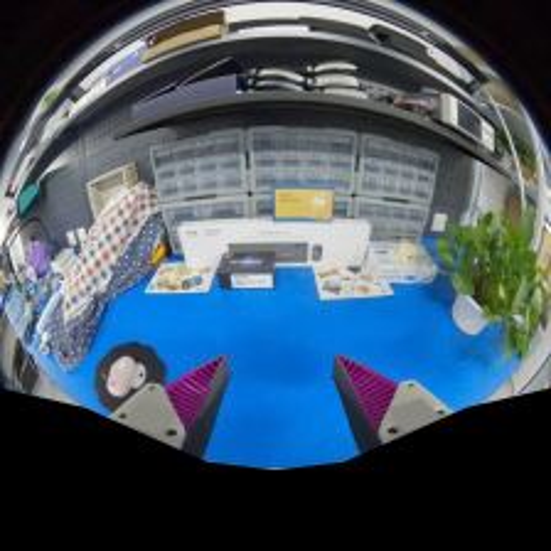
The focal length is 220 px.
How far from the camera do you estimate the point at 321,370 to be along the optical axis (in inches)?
14.62

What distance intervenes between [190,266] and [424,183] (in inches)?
30.96

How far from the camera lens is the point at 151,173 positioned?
0.65 metres

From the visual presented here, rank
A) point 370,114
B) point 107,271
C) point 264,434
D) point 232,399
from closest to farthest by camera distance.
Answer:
point 264,434, point 232,399, point 370,114, point 107,271

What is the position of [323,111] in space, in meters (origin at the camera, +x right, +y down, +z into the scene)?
(0.152, -0.523, 0.529)

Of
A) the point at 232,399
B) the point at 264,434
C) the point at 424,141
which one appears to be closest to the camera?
the point at 264,434

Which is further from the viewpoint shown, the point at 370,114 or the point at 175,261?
the point at 175,261

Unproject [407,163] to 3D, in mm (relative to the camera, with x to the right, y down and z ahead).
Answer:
(382, -324, 475)

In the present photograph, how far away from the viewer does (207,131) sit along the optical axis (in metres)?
0.58

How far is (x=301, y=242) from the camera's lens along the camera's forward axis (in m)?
0.58

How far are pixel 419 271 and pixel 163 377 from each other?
0.70 meters

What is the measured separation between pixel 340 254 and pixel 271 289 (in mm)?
223

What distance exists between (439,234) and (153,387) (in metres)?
1.11

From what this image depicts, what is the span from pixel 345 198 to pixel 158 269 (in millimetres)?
626

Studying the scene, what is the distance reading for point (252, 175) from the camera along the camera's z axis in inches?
20.88

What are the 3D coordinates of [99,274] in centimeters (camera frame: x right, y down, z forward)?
(-52.4, -0.2, 47.4)

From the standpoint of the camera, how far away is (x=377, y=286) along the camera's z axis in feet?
1.81

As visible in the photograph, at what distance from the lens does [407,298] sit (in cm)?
50.7

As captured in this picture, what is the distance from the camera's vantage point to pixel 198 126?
22.13 inches

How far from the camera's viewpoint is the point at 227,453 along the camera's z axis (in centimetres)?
24.3

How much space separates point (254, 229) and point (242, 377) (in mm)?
367

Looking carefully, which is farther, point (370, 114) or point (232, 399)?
point (370, 114)

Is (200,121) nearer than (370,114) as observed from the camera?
No
